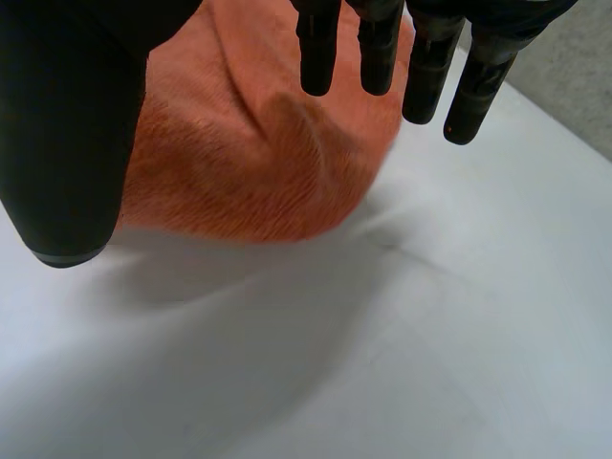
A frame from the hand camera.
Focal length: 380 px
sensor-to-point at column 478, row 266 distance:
224 millimetres
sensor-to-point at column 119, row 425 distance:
116 millimetres
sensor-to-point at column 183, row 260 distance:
154 millimetres
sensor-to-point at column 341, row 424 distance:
131 millimetres
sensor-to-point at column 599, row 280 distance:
271 millimetres
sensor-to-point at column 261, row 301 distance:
155 millimetres
